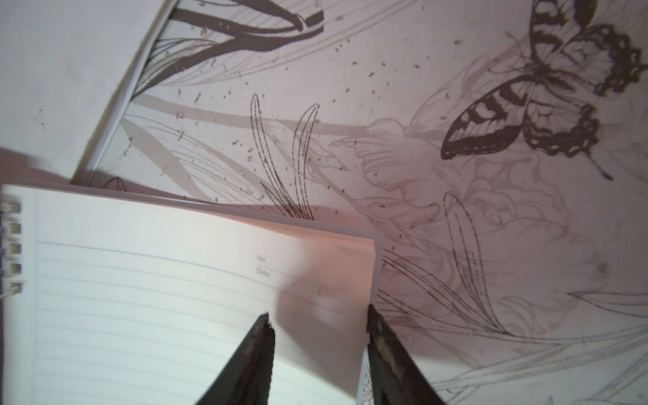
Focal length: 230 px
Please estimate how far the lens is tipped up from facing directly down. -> 7°
